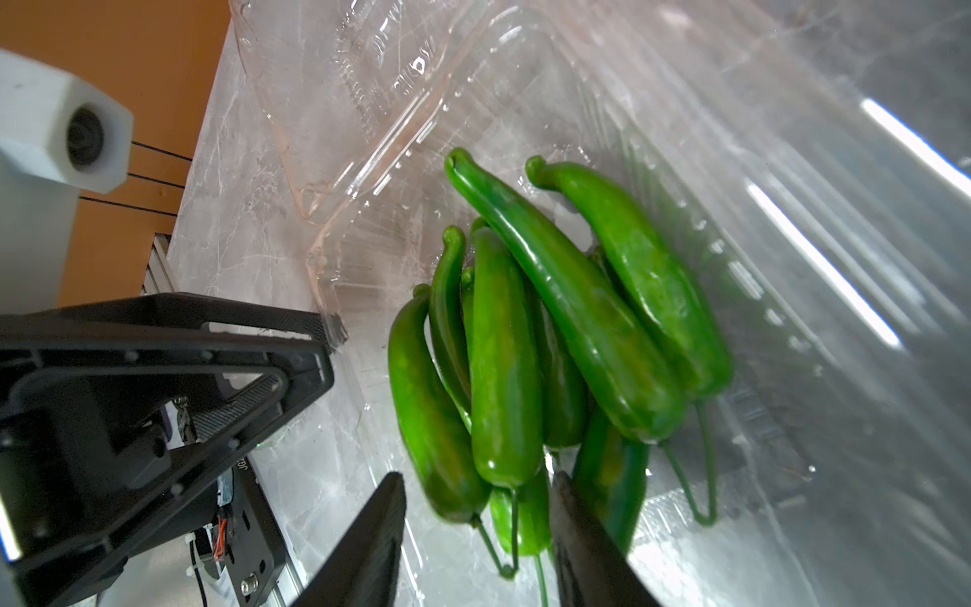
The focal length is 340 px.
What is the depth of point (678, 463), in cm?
12.0
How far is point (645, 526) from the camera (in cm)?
12.5
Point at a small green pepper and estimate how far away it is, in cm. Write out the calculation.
Pixel: (669, 306)
Edges: (561, 162), (727, 385)
Size in the image = √((727 - 561)² + (385 - 162)²) = 278 px
Real size ≈ 8.6 cm
Depth = focal length · real size / size in the image = 340 · 8.6 / 278 = 10.5 cm
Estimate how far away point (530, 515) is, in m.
0.105
